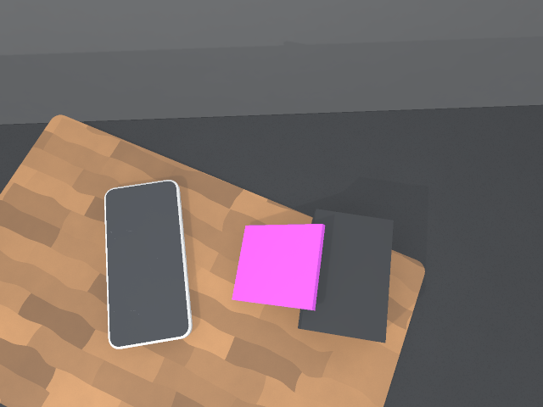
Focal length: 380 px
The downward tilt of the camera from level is 72°.
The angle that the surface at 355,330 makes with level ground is 0°.
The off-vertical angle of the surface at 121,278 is 90°.
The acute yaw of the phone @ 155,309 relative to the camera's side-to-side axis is 81°.
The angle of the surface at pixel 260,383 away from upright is 90°.
